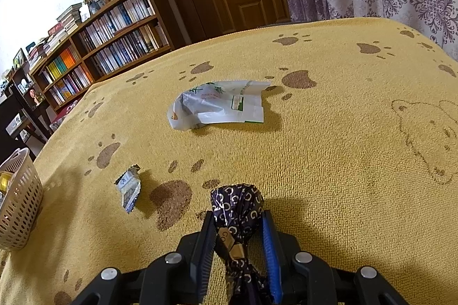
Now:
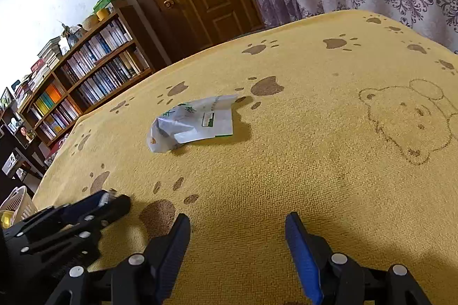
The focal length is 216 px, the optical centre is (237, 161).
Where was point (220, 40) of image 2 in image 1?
[245, 27]
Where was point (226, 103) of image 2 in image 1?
[256, 89]
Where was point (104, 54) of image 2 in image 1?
[124, 25]
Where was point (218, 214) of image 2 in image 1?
hidden
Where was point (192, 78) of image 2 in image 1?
[218, 58]
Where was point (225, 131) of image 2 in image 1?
[256, 118]
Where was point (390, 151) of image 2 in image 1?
[418, 166]
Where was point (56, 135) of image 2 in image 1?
[64, 100]
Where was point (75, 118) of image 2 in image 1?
[86, 85]
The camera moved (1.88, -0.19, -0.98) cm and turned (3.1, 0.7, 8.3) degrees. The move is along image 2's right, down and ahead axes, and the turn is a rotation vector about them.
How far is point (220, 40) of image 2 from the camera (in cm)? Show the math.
Same point in image 1: (245, 27)
Lens distortion: too large to triangulate
Depth ≈ 145.3 cm
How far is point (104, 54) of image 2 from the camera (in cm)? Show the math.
Same point in image 1: (124, 25)
Lens distortion: too large to triangulate
Depth ≈ 124.7 cm
